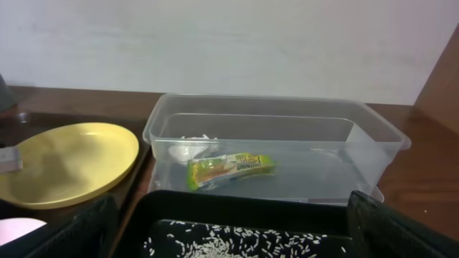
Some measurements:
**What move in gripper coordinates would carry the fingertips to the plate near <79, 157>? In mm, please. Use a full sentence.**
Move the gripper 235 mm to the left, 122 mm down and 238 mm forward.

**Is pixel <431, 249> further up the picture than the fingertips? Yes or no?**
No.

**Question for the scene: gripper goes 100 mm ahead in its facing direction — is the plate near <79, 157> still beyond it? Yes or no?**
Yes

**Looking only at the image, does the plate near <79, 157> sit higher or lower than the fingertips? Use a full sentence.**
In the image, the plate near <79, 157> appears higher than the fingertips.

